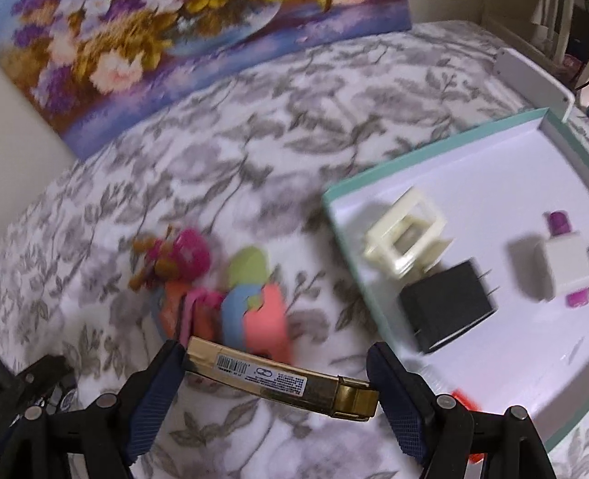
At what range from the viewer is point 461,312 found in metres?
0.135

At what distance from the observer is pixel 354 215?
0.206 m

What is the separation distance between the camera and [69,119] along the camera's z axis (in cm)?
30.6

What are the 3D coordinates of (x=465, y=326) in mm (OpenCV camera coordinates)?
(97, 45, 131)

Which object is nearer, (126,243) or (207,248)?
(207,248)

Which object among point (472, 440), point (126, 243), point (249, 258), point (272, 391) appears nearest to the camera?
point (472, 440)

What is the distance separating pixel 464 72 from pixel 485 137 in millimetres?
148

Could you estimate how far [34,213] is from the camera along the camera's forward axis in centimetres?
36.2

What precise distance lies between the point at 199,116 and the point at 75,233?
22.6 centimetres

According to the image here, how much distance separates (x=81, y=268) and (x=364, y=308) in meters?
0.286

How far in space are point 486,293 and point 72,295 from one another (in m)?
0.373

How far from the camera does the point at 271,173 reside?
245mm

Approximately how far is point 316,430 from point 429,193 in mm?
190

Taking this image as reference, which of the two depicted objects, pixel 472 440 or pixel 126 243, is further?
pixel 126 243

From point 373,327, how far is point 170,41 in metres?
0.408

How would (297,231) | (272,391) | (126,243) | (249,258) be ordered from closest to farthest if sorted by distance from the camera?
(272,391)
(249,258)
(297,231)
(126,243)

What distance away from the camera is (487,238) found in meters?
0.176

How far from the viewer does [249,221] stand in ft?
0.748

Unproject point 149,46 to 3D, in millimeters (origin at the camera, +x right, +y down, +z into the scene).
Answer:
(-188, -271, 279)

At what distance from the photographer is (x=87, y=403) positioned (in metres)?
0.183

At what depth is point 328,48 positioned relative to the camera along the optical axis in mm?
334

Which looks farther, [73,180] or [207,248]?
[73,180]

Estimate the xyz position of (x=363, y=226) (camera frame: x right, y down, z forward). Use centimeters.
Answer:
(5.1, -1.0, 20.2)
